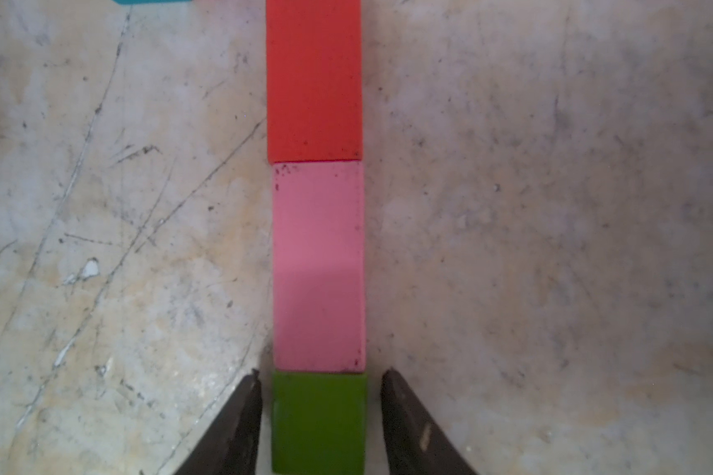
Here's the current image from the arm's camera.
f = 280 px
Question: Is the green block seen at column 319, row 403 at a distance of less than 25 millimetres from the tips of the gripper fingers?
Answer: yes

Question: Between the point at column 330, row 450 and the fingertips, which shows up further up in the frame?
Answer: the fingertips

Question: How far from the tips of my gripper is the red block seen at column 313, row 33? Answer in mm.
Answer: 110 millimetres

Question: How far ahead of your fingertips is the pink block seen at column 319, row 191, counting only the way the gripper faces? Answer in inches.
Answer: 0.8 inches

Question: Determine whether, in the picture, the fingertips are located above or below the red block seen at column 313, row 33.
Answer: below

